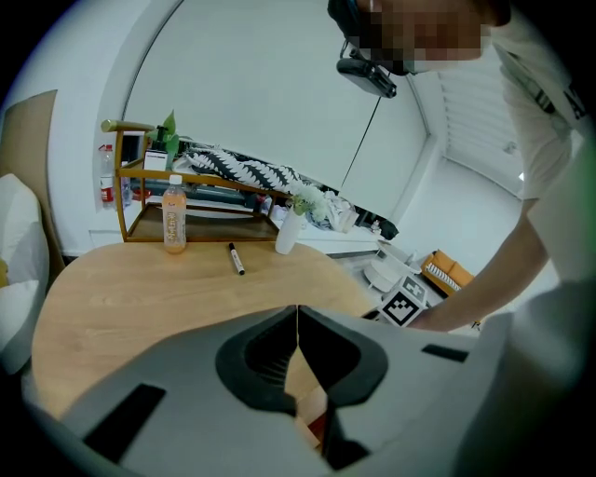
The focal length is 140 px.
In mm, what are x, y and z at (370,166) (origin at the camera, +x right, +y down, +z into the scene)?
(818, -804, 1385)

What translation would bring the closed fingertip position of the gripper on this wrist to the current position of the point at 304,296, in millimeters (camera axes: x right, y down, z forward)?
(15, 123, 294)

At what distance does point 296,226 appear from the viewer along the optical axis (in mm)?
508

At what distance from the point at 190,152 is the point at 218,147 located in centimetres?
12.7

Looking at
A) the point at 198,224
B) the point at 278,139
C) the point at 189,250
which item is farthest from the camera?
the point at 278,139

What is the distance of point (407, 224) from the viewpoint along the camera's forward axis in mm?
2632

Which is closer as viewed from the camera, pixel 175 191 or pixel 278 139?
pixel 175 191

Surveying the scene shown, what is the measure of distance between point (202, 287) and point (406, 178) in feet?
9.768

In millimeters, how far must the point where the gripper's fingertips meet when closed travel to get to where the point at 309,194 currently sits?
365

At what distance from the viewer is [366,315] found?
12.82 inches

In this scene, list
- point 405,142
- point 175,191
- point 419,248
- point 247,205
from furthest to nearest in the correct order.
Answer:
point 419,248 → point 405,142 → point 247,205 → point 175,191

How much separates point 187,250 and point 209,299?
195mm

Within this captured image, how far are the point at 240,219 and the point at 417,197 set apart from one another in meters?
3.151

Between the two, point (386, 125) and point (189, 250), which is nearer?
point (189, 250)

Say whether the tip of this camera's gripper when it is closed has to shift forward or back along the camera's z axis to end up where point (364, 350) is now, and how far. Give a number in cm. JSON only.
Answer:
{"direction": "back", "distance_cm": 6.2}

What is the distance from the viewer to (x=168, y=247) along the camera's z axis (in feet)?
1.034

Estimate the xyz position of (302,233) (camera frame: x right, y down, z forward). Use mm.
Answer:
(39, -35, 1119)

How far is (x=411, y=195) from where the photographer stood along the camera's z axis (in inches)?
82.94

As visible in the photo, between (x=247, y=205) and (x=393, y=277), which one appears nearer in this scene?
(x=247, y=205)

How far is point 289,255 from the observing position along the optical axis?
0.565 m

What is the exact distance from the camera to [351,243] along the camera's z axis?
1681 millimetres

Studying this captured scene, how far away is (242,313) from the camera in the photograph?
285 millimetres

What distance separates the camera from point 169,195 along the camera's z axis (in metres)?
0.260

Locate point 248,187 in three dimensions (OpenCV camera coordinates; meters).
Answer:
(-0.157, -0.161, 0.425)

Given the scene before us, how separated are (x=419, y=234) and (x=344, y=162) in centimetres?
284.5

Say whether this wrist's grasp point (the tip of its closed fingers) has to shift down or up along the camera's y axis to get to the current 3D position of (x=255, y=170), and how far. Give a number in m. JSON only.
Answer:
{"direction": "up", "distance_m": 0.252}

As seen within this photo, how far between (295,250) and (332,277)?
7.82 inches
